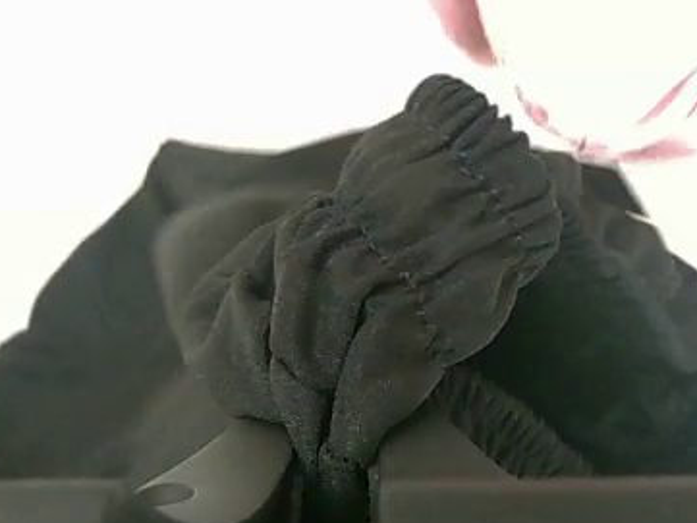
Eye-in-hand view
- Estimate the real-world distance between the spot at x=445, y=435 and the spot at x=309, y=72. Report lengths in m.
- 0.460m.
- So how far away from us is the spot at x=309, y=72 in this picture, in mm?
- 524mm.
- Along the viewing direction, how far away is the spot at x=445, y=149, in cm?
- 11.5cm.
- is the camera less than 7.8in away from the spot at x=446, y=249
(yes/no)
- Yes.
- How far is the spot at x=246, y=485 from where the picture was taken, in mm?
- 77mm.
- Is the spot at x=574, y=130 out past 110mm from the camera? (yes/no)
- Yes.
